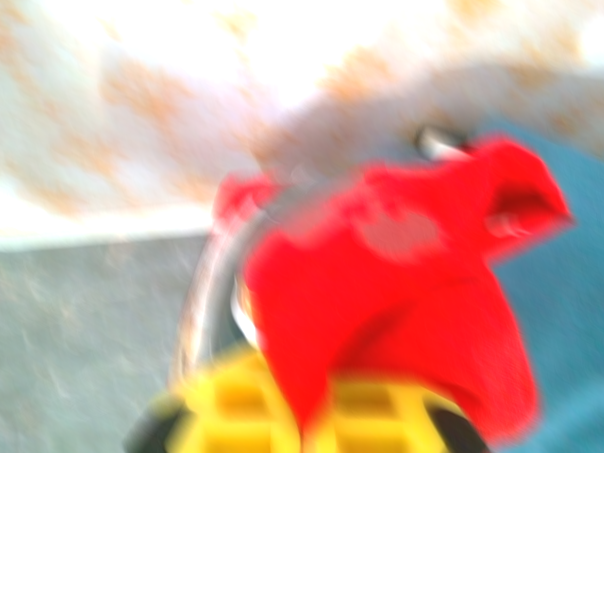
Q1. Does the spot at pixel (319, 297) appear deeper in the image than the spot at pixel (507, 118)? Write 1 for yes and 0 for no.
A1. 0

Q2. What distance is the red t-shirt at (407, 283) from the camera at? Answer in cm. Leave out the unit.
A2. 7.3

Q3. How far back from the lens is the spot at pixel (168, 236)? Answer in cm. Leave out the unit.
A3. 38.2

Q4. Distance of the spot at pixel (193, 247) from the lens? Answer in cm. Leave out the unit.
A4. 37.7

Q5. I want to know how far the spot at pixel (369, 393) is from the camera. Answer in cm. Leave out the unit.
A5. 7.1

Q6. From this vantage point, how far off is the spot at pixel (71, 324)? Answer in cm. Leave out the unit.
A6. 34.6

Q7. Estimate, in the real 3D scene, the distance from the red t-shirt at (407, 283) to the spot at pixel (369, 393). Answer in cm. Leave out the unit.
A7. 2.2

